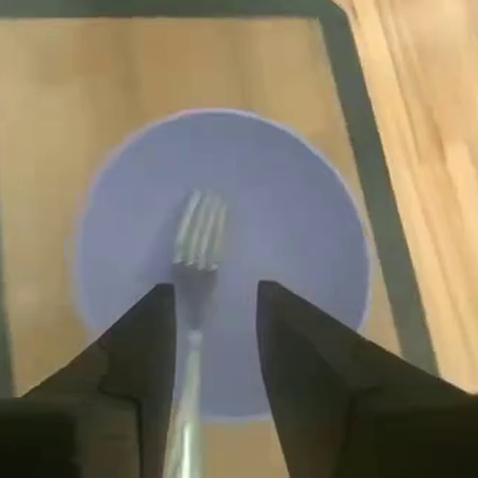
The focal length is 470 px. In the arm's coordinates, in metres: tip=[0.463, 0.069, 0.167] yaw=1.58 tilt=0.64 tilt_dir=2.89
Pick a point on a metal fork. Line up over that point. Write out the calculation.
Metal fork: pixel (200, 241)
Spot straight below the gripper: (135, 327)
Error right in the picture ~ 0.035 m
Error up in the picture ~ 0.051 m
Picture right, in the arm's axes = (cos(yaw), sin(yaw)) = (cos(1.58), sin(1.58)) = (-0.009, 1.000)
Picture up, in the arm's axes = (-sin(yaw), cos(yaw)) = (-1.000, -0.009)
Move = error right * picture right + error up * picture up = 0.035 * (-0.009, 1.000) + 0.051 * (-1.000, -0.009) = (-0.051, 0.035) m
Goal = tip + move = (0.463, 0.069) + (-0.051, 0.035) = (0.412, 0.104) m
Length of the move = sqrt((-0.051)**2 + 0.035**2) = 0.062 m
Already lined up (within 0.02 m)? 0.062 >= 0.02, so no
